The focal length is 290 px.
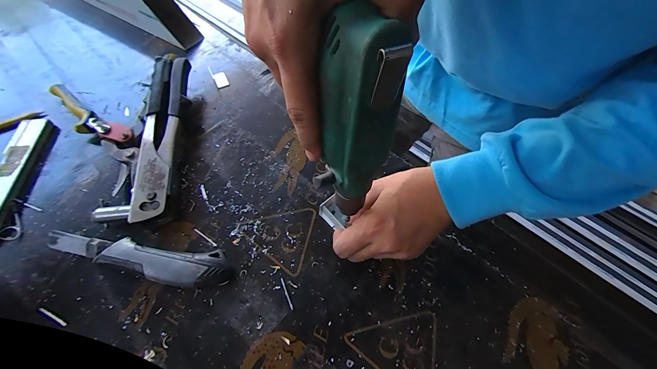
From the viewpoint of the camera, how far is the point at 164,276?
288mm

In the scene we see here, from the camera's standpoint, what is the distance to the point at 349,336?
281mm

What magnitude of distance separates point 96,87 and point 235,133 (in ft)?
0.810

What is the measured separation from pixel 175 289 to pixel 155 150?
164mm

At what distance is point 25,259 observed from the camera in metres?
0.313

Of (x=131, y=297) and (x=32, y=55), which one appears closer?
(x=131, y=297)

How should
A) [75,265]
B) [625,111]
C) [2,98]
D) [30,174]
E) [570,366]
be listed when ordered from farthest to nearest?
1. [2,98]
2. [30,174]
3. [75,265]
4. [570,366]
5. [625,111]

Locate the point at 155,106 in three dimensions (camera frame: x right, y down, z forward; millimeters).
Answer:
(-225, -101, 376)

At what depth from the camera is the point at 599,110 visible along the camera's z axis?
217 mm

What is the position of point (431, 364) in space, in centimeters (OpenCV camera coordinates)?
(9.6, 16.8, 27.0)

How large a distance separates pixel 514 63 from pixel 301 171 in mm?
248

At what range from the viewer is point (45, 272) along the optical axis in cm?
30.7

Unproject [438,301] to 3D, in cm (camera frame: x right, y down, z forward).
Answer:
(11.3, 12.1, 29.8)

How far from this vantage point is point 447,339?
28.1 cm

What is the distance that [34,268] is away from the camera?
0.308 metres

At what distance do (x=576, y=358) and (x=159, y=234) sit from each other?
0.443 m

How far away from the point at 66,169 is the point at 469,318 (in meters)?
0.507

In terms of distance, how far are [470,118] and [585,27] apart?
0.216 m

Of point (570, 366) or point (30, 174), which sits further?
point (30, 174)

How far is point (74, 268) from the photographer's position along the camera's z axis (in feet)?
1.018

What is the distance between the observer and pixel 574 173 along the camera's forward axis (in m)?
0.218

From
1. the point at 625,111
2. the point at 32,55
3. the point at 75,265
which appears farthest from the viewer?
the point at 32,55
